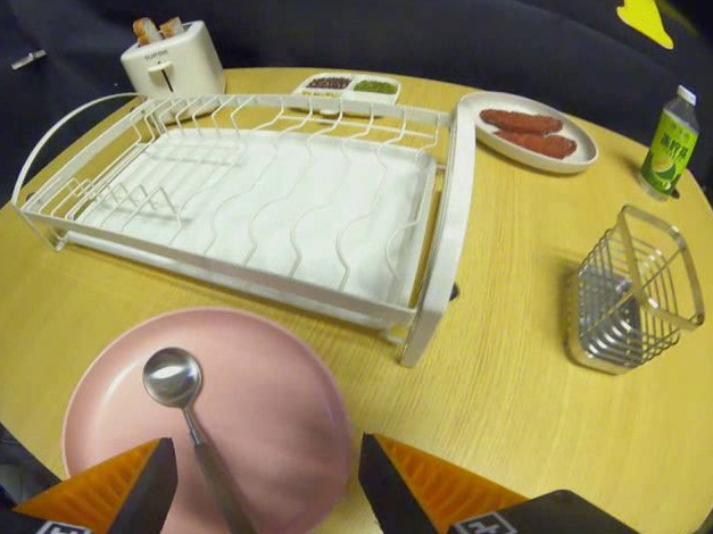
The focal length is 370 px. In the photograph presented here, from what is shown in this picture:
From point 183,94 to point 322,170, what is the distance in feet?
0.881

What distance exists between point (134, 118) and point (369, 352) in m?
0.416

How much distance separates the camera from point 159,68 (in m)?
0.376

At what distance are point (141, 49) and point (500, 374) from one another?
583 millimetres

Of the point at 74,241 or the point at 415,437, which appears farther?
the point at 74,241

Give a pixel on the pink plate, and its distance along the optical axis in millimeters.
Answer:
(276, 408), 217 millimeters

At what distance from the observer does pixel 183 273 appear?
0.268 meters

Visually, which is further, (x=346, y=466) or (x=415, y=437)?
(x=415, y=437)

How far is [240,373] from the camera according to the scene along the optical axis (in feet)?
0.761

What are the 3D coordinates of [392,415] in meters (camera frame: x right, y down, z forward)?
(0.028, 0.109, 0.225)

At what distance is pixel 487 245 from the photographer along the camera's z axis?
0.328 m

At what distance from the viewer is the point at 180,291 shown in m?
0.286

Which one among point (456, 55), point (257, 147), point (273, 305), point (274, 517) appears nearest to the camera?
point (274, 517)

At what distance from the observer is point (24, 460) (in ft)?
2.103

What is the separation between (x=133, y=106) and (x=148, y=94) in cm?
19.9

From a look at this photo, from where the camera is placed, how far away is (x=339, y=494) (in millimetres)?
174

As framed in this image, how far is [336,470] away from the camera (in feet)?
0.615

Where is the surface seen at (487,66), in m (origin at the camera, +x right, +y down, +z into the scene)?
(0.276, -0.436, 0.583)
